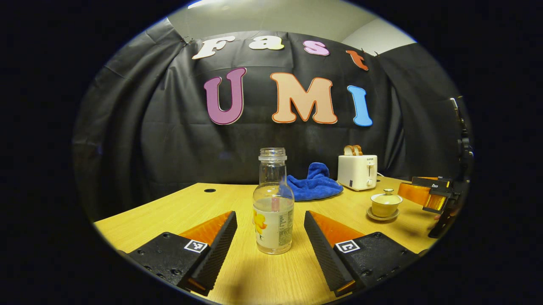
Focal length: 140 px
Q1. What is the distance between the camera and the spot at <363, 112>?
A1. 63.0 cm

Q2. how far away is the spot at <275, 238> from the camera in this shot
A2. 15.6 cm

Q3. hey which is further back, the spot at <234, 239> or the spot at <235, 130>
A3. the spot at <235, 130>

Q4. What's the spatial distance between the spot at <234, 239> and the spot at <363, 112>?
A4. 88.7 cm

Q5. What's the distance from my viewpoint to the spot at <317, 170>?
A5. 61.6 cm

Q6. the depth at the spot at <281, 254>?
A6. 16.2 cm

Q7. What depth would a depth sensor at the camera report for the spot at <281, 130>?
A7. 61.9 cm

